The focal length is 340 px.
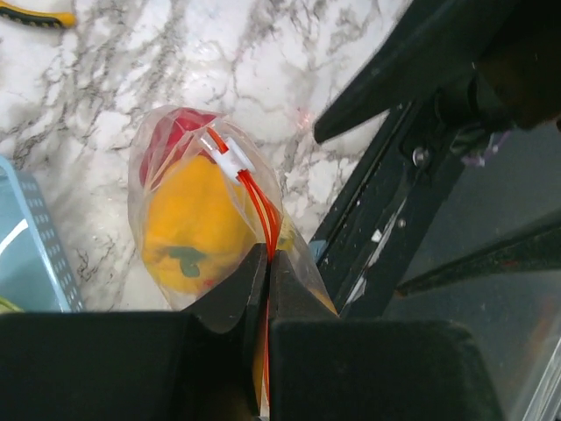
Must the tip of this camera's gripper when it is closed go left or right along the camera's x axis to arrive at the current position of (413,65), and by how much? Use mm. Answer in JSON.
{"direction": "right", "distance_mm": 52}

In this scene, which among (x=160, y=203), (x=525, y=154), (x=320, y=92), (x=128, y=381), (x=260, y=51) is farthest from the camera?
(x=525, y=154)

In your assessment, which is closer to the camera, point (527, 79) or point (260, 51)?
point (527, 79)

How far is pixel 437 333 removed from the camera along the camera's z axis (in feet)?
0.11

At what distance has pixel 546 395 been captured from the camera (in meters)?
0.62

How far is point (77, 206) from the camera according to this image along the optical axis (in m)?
0.34

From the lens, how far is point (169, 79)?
1.205 ft

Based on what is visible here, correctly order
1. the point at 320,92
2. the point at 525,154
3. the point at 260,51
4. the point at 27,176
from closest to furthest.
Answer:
the point at 27,176 → the point at 260,51 → the point at 320,92 → the point at 525,154

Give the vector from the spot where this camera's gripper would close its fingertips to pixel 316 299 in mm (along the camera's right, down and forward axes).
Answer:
(15, 3, -60)

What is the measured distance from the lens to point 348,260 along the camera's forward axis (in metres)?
0.46

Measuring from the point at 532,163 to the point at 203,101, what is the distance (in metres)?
0.54

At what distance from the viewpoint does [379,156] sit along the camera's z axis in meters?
0.47

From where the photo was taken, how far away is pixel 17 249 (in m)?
0.33

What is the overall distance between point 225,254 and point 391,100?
0.14 metres

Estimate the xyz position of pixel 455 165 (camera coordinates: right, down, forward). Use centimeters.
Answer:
(25.9, -7.4, 51.2)

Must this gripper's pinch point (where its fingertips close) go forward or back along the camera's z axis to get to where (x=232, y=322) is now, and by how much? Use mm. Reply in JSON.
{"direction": "back", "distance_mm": 78}

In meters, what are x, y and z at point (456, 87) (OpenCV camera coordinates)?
(0.231, -0.170, 0.454)

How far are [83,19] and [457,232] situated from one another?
1.792 feet

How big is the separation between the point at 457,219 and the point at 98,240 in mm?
486

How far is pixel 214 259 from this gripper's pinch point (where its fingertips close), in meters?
0.09

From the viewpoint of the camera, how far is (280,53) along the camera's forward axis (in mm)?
409

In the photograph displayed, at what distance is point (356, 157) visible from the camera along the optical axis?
454 millimetres

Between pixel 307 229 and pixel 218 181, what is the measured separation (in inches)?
8.73

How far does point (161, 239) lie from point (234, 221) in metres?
0.05

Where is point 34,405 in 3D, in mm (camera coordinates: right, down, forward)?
(-21, 16, 29)

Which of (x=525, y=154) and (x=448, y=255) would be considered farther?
(x=525, y=154)

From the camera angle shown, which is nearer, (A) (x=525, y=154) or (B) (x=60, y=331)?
(B) (x=60, y=331)
